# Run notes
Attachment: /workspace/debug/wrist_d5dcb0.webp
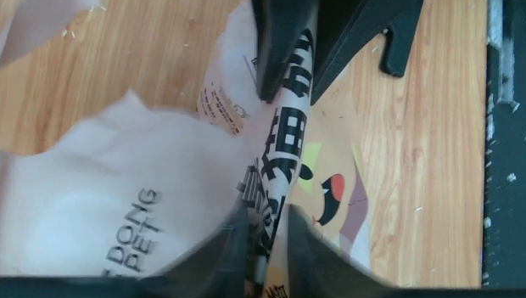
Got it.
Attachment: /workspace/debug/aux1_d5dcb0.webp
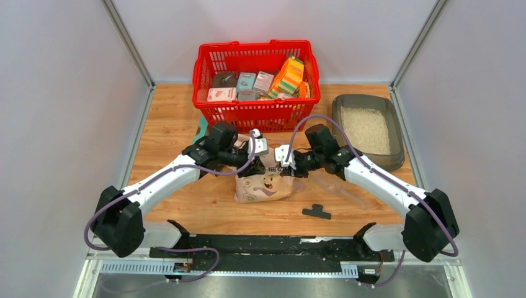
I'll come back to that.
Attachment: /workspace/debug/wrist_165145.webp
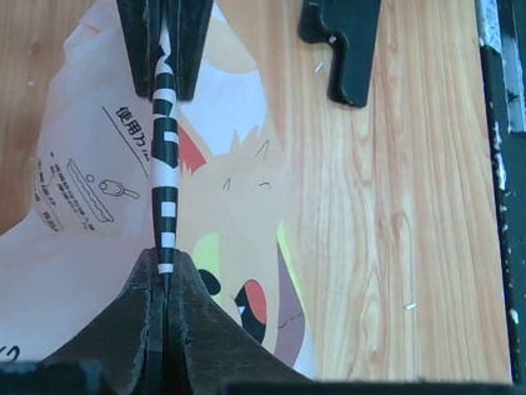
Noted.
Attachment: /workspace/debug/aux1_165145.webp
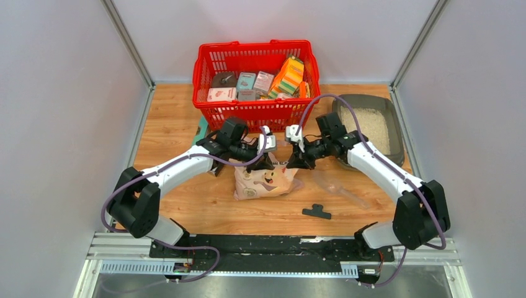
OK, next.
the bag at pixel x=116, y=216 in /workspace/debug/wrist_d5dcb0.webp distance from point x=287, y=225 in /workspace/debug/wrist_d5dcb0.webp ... 6.6 cm
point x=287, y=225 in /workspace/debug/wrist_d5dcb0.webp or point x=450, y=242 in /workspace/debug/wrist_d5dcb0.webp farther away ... point x=450, y=242 in /workspace/debug/wrist_d5dcb0.webp
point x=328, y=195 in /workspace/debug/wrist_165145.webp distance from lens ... 30.5 cm
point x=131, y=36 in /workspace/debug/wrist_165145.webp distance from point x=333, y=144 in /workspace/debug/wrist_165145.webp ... 20.4 cm
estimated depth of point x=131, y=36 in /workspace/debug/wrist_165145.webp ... 11.9 cm
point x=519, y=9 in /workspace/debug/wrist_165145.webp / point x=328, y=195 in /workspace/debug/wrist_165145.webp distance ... 17.2 cm
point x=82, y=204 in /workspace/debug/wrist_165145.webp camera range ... 16.4 cm
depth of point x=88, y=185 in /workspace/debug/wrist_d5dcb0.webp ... 14.3 cm
